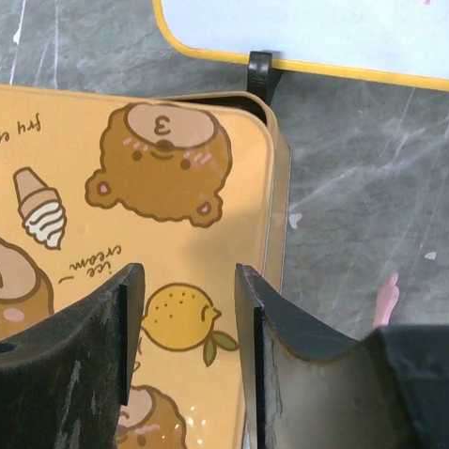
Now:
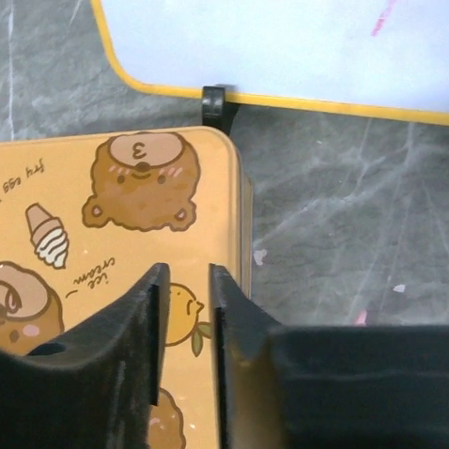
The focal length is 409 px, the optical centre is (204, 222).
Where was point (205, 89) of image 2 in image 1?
[252, 54]
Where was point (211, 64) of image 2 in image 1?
[260, 28]
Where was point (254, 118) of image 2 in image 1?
[296, 86]
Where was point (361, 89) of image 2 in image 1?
[408, 58]
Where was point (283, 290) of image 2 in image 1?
[316, 253]
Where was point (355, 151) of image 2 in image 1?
[396, 122]
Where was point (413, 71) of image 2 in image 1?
out of view
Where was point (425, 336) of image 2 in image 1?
on the gripper
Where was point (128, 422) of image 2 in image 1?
on the gripper
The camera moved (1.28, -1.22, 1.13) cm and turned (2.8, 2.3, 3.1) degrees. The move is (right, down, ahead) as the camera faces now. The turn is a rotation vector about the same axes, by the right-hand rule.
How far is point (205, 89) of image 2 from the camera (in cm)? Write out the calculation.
Match in image 1: (252, 54)
Lens distortion: small
Corrected for the turn = (252, 54) rotated by (-2.8, -2.3, -3.1) degrees = (226, 76)
Shift in x = 226 - 205 = 21 px
Pixels from centre = 226 - 204 = 22 px
Depth = (focal length * move right - pixels from centre * move ahead) / shift = (409 * 1.28 - 22 * 1.13) / 21 = (523.52 - 24.86) / 21 = 498.66 / 21 = 23.7 cm
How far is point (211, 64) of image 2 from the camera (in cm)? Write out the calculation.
Match in image 1: (260, 28)
Lens distortion: small
Corrected for the turn = (260, 28) rotated by (-2.8, -2.3, -3.1) degrees = (233, 50)
Shift in x = 233 - 211 = 22 px
Pixels from centre = 233 - 204 = 29 px
Depth = (focal length * move right - pixels from centre * move ahead) / shift = (409 * 1.28 - 29 * 1.13) / 22 = (523.52 - 32.77) / 22 = 490.75 / 22 = 22.3 cm
